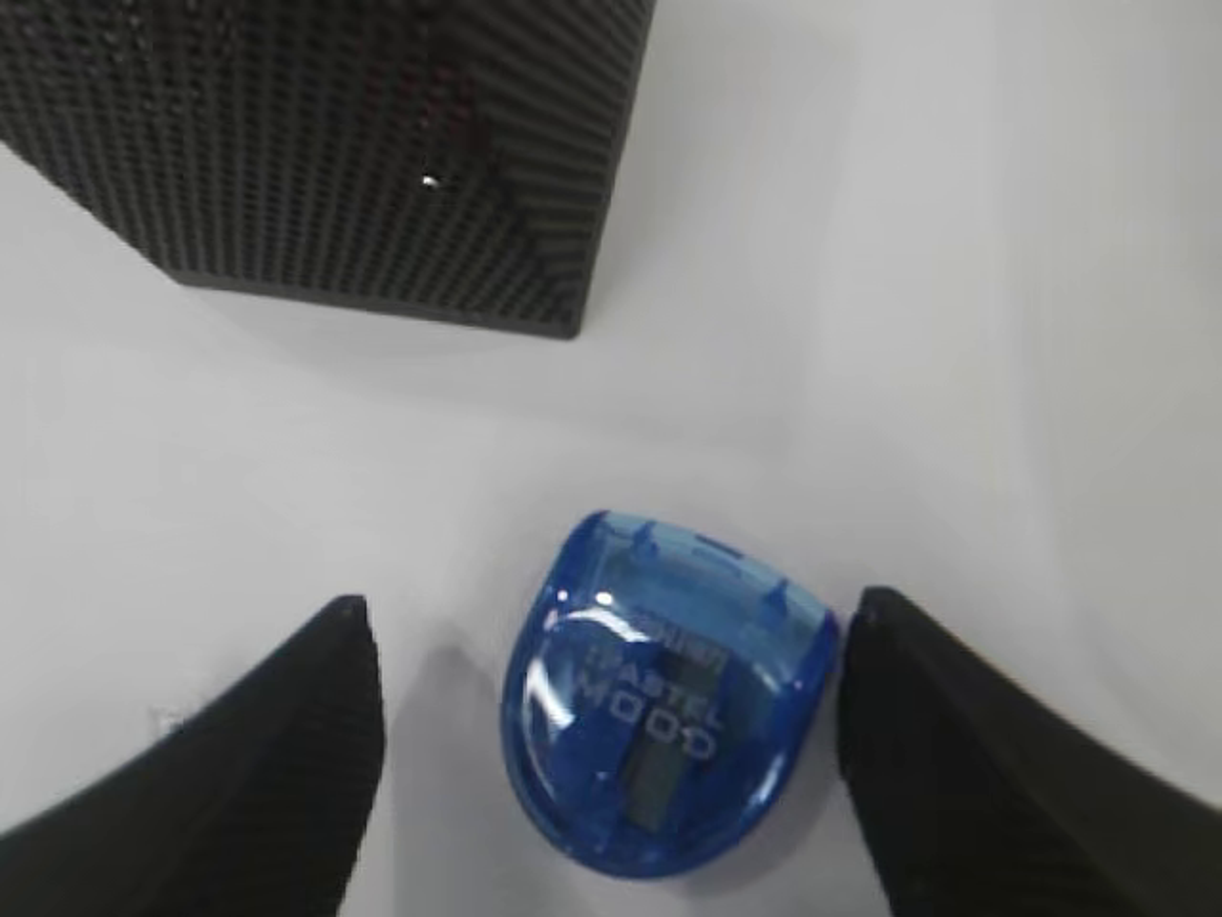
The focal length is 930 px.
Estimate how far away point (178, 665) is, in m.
0.139
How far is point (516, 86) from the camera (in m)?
0.103
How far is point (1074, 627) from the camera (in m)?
0.123
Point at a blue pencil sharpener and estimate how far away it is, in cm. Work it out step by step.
Location: (669, 717)
Edges: (588, 865), (720, 544)
Size in the image = sqrt((720 - 588)^2 + (865 - 544)^2) = 347 px
Physical size ≈ 4.1 cm
Distance from the camera = focal length * physical size / size in the image = 930 * 4.1 / 347 = 11.0 cm
